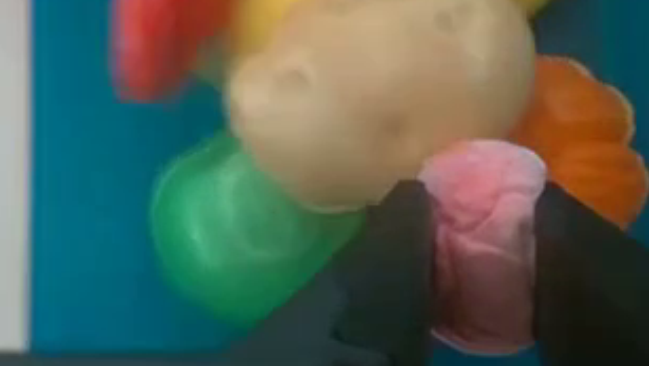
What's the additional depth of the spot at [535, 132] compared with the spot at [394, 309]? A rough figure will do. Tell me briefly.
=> Close to 6 cm.
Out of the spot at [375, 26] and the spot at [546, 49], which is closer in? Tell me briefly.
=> The spot at [375, 26] is nearer.
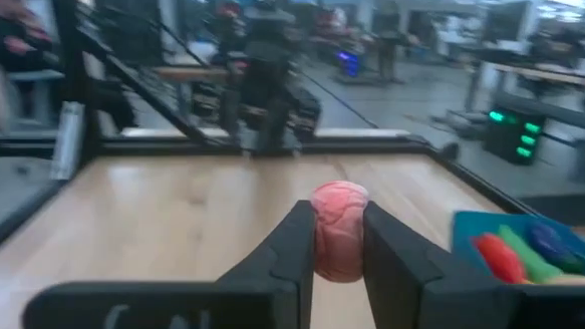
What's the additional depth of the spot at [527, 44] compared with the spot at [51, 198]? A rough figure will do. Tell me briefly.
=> Close to 293 cm.
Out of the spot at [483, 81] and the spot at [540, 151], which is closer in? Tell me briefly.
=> The spot at [540, 151] is nearer.
